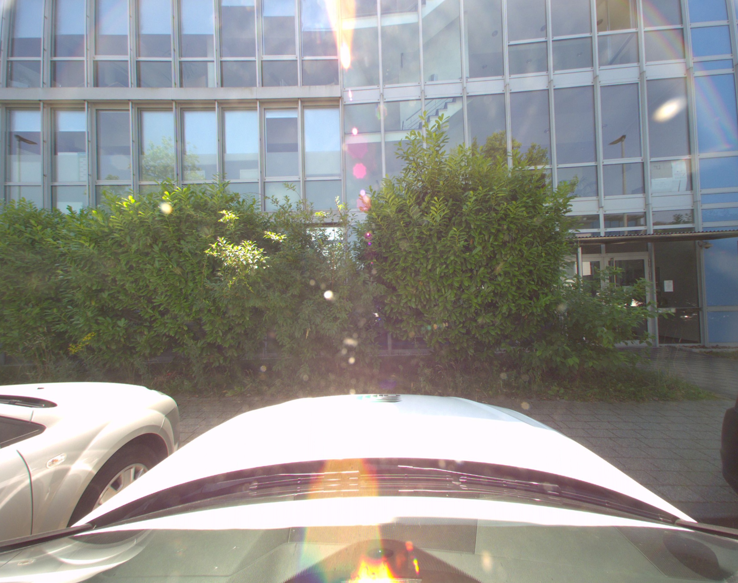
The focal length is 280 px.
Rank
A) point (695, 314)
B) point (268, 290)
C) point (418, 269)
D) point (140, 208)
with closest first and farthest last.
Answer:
point (268, 290)
point (418, 269)
point (140, 208)
point (695, 314)

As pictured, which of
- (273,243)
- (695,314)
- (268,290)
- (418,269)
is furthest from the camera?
(695,314)

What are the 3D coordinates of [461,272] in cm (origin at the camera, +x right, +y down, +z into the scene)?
(122, -23, 385)

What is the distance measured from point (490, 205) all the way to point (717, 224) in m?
8.47

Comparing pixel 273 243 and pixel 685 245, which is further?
pixel 685 245

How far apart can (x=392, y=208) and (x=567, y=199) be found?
2.59 m

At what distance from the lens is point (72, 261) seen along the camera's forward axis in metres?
4.64

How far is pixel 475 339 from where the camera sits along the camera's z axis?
15.1 ft

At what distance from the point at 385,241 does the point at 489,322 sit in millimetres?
2005

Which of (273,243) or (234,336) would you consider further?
(273,243)

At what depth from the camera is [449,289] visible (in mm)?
3775

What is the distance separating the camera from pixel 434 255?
376 centimetres

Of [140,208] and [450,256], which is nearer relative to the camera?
[450,256]

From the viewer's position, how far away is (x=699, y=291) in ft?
24.4

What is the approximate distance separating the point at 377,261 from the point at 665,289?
27.9ft

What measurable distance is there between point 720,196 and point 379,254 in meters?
9.97

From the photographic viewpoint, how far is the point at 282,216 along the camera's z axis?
13.7ft

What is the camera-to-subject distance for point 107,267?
4.01 meters

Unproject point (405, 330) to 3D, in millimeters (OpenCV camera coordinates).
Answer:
(495, 631, 4398)

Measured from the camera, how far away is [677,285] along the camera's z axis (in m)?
8.02

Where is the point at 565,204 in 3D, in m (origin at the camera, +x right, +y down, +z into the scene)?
(3.04, -1.34, 4.38)

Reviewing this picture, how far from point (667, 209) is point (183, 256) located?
1151cm

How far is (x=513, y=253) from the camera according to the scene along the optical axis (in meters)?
3.78
